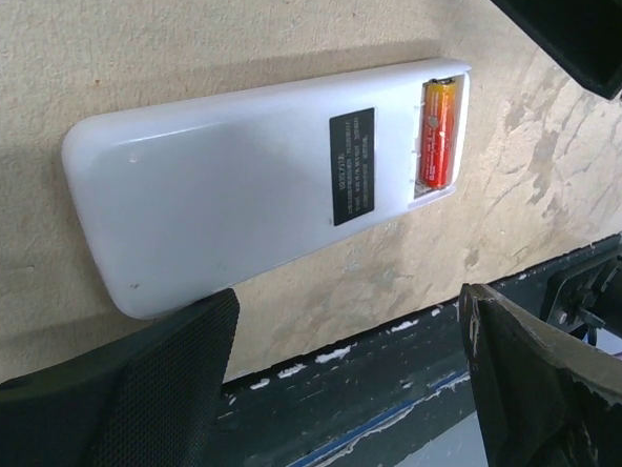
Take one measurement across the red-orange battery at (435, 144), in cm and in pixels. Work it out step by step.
Real size ≈ 4.0 cm
Edges: (432, 187), (441, 80)
Size in the image = √((441 - 432)² + (187 - 80)²) = 107 px
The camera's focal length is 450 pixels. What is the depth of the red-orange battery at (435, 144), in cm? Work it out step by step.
Distance = focal length · real size / size in the image = 450 · 4.0 / 107 = 16.8 cm
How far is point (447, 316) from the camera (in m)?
0.259
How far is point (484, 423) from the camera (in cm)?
12.2
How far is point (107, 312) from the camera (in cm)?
12.8
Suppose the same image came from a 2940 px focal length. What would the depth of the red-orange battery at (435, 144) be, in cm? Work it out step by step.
Distance = focal length · real size / size in the image = 2940 · 4.0 / 107 = 109.9 cm
